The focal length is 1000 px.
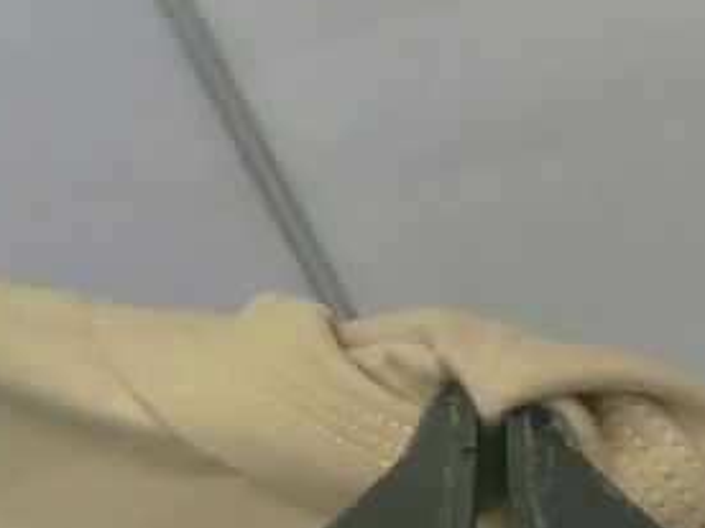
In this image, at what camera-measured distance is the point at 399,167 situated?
109.2cm

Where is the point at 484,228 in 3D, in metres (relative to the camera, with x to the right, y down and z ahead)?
(0.143, -0.038, 1.066)

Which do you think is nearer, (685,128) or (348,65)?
(685,128)

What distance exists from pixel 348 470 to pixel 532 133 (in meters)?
0.83

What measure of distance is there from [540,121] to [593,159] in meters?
0.06

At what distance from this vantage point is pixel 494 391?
0.13 m

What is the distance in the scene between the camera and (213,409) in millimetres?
181

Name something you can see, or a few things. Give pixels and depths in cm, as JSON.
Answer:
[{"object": "hemmed cloth", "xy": [655, 445], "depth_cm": 13.5}]

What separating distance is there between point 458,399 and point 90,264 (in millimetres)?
994

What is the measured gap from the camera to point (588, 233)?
0.98m

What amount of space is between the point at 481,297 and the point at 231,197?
1.021 feet

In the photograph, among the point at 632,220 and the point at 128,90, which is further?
the point at 128,90

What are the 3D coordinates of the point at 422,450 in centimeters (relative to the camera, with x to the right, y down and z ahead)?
(0.8, 2.1, 11.2)

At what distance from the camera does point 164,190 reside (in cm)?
113.6

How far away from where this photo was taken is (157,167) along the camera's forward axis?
1131 millimetres

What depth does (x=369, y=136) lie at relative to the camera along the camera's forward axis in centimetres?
109.4

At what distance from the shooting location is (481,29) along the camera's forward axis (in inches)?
36.63

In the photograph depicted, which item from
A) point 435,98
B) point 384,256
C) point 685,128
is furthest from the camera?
point 384,256
